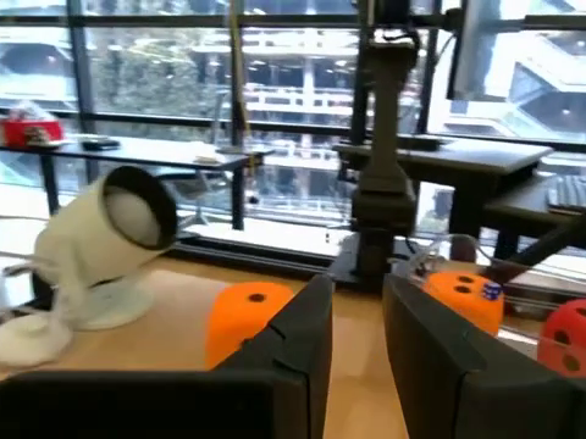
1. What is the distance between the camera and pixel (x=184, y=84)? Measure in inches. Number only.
137.7
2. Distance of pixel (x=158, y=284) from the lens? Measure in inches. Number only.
23.9
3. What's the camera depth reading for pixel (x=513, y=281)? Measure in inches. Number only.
21.7
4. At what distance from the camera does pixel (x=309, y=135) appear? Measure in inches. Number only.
129.6
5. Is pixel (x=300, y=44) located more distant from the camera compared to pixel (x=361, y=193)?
yep
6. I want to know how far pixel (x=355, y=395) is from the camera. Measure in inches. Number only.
15.0
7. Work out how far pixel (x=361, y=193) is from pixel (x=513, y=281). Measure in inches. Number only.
10.0
